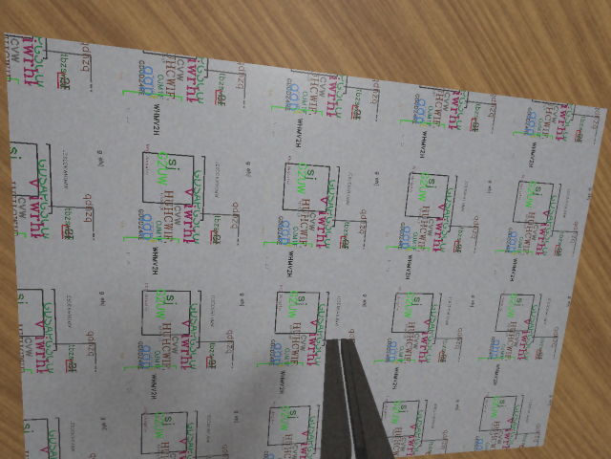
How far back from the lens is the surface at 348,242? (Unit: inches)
7.5 inches
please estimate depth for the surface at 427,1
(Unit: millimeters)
179 millimeters
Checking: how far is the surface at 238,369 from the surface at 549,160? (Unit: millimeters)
204 millimeters
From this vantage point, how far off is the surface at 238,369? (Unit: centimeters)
19.2 centimeters
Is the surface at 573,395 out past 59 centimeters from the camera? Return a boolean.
false
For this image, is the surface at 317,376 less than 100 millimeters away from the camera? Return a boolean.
false
